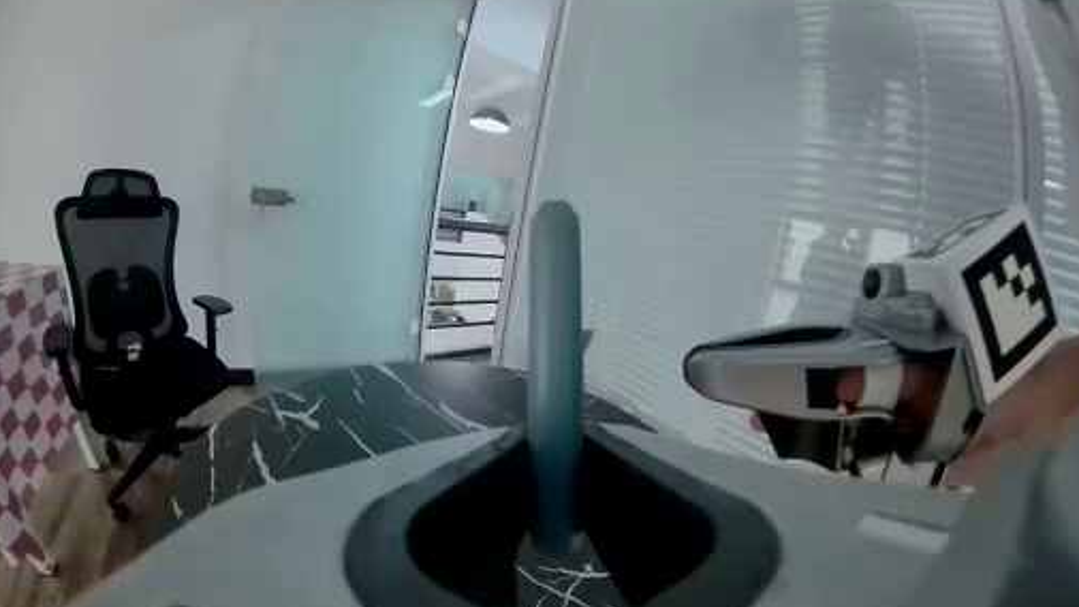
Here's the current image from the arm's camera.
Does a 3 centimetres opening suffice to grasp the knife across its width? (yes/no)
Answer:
Yes
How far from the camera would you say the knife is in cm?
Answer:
9.5
